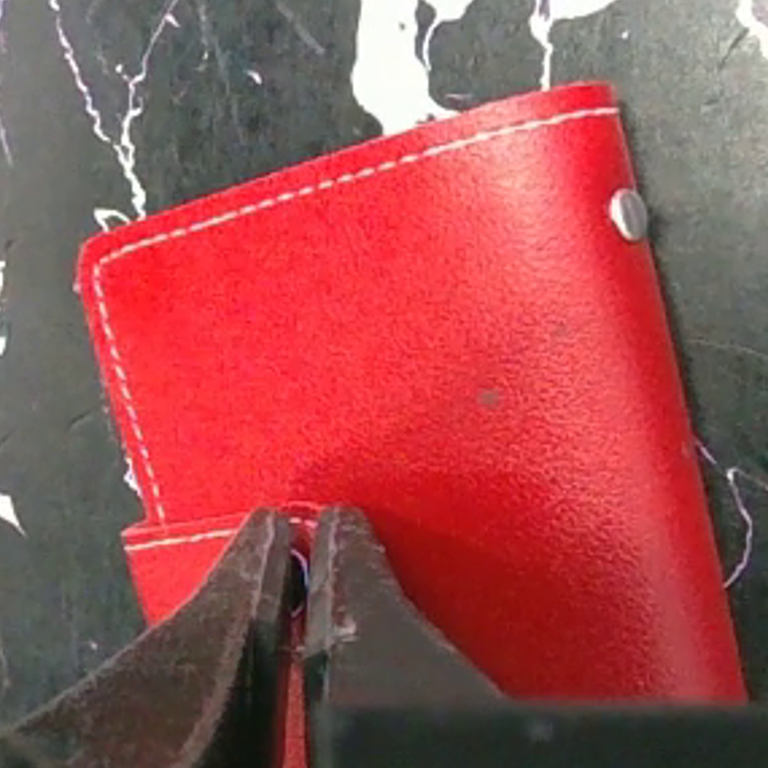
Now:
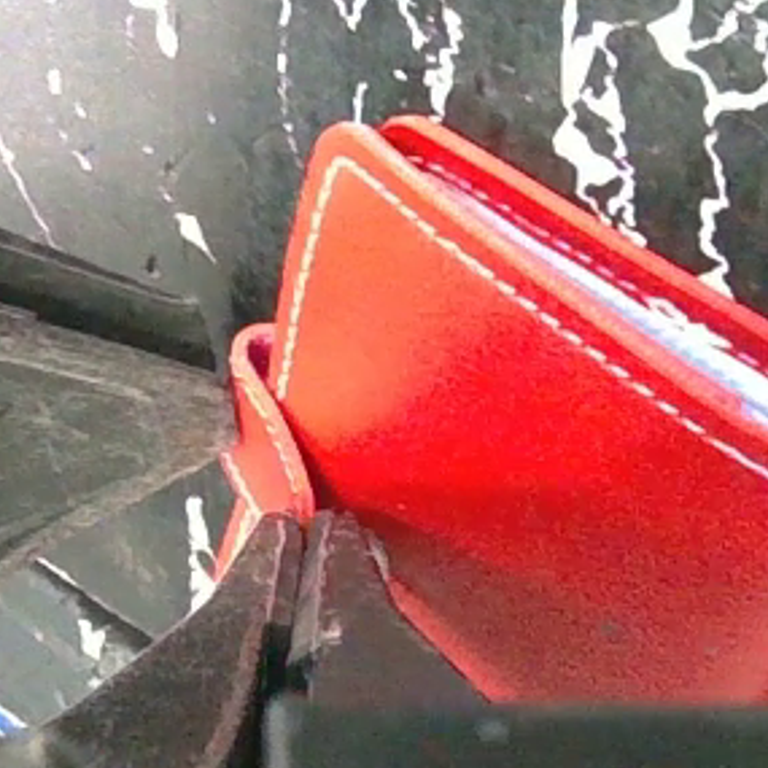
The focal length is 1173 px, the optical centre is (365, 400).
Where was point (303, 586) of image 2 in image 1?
moved
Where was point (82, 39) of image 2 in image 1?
out of view
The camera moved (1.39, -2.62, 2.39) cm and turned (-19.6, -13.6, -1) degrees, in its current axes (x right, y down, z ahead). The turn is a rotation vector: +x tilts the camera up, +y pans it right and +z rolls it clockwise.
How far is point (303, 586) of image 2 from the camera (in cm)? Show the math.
Same point in image 1: it moved, so can't triangulate
Depth: about 11.8 cm
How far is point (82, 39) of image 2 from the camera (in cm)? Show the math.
Same point in image 1: out of view, so can't triangulate
Depth: about 17.8 cm
